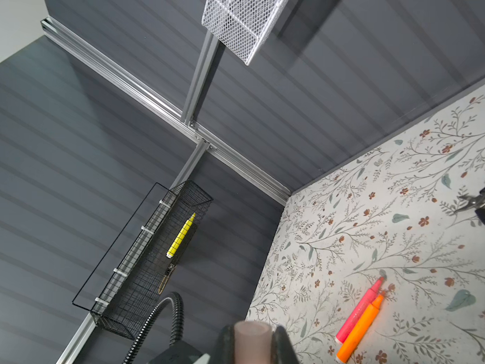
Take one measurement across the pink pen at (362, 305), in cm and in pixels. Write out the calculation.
Real span ≈ 12.1 cm
Edges: (337, 341), (383, 277)
Span in pixels = √((383 − 337)² + (341 − 277)²) = 79 px
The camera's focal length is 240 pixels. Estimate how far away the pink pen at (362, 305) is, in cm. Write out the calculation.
Depth = focal length × real span ÷ span in pixels = 240 × 12.1 ÷ 79 = 36.8 cm
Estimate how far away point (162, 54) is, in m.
0.669
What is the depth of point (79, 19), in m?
0.687
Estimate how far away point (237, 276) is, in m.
0.789
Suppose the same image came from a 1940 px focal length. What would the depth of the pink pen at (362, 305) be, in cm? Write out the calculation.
Depth = focal length × real span ÷ span in pixels = 1940 × 12.1 ÷ 79 = 297.1 cm
